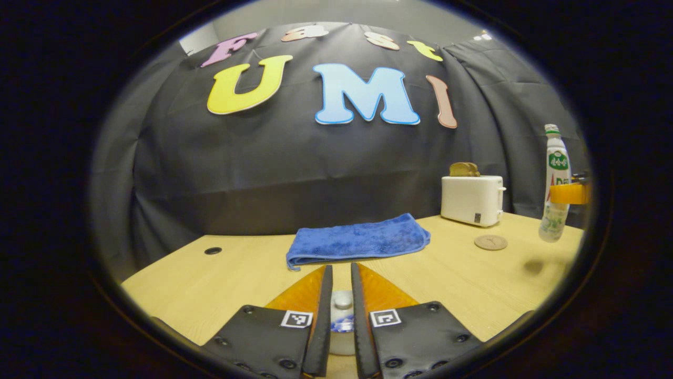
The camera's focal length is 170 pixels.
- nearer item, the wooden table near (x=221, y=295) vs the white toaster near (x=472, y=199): wooden table
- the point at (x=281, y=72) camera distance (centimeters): 43.2
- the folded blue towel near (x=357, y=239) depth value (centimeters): 37.6
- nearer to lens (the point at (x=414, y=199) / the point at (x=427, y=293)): point at (x=427, y=293)
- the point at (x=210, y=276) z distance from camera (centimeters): 23.7
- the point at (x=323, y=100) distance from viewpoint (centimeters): 46.4
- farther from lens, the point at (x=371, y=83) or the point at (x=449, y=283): point at (x=371, y=83)
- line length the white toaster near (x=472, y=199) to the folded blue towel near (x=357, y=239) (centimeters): 37.7
